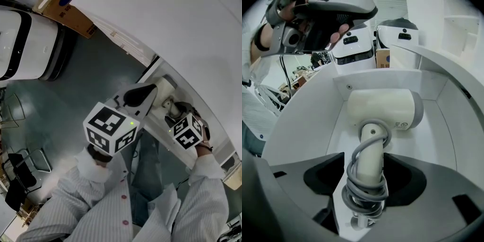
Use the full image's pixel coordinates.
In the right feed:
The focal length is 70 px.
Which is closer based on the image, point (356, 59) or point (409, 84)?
point (409, 84)

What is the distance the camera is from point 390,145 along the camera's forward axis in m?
0.129

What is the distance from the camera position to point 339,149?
14.5 cm

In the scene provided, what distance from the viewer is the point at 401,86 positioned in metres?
0.149

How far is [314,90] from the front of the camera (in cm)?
11.2

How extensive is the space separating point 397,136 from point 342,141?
116 mm

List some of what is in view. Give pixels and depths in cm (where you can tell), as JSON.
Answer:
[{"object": "open white drawer", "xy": [306, 127], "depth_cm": 10.2}, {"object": "hair dryer", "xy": [384, 111]}]

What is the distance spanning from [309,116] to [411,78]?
223mm

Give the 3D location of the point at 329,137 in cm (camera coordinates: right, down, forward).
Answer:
(-7.8, 3.9, 16.0)

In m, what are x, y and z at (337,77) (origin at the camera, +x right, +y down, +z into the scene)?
(-0.064, -0.110, 0.157)

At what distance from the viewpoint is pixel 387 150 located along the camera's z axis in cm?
12.6

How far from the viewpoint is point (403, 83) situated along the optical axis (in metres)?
0.143

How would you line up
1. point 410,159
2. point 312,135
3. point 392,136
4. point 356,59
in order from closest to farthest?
point 410,159 → point 312,135 → point 392,136 → point 356,59

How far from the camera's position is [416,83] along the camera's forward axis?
0.136 metres

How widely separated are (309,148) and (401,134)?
0.177m

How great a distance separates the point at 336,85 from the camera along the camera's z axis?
174 millimetres

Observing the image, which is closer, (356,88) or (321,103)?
(321,103)

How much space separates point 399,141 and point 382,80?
0.139 meters
